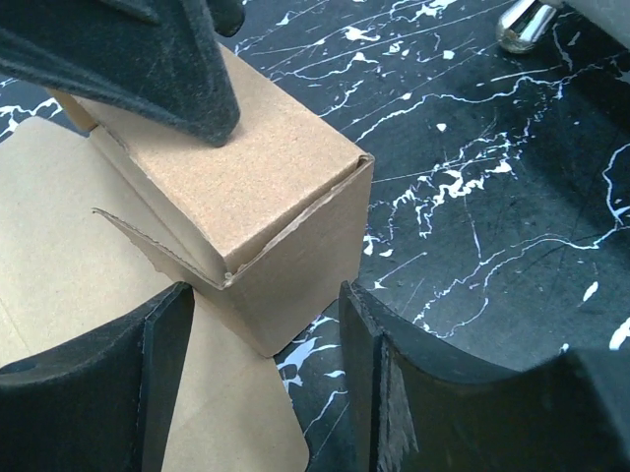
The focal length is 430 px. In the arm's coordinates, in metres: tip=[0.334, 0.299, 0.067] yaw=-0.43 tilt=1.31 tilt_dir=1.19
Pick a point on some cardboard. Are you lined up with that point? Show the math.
Cardboard: at (4, 289)
Spot straight below the gripper: (262, 290)
Offset right in the image ≈ -0.153 m
Offset up in the image ≈ 0.027 m
Image right, in the arm's axes = (cos(yaw), sin(yaw)) = (cos(-0.43), sin(-0.43)) = (0.909, -0.417)
Image up, in the arm's axes = (-sin(yaw), cos(yaw)) = (0.417, 0.909)
Move = offset right * image right + offset up * image up = -0.153 * (0.909, -0.417) + 0.027 * (0.417, 0.909) = (-0.128, 0.088) m
Target = tip + move = (0.334, 0.299) + (-0.128, 0.088) = (0.206, 0.387) m
Length of the move = sqrt((-0.128)^2 + 0.088^2) = 0.155 m
Lined up (within 0.02 m)? 0.155 >= 0.02, so no
